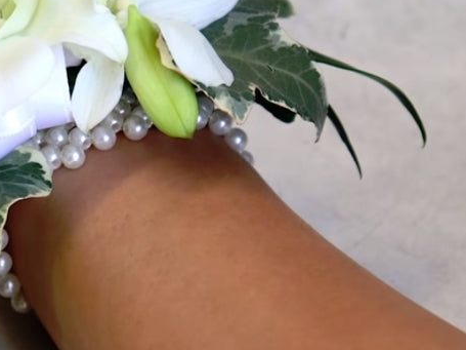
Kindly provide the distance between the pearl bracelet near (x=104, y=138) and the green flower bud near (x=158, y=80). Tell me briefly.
Around 2cm, point to point.
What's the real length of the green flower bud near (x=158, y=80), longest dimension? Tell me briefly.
Probably 3cm.
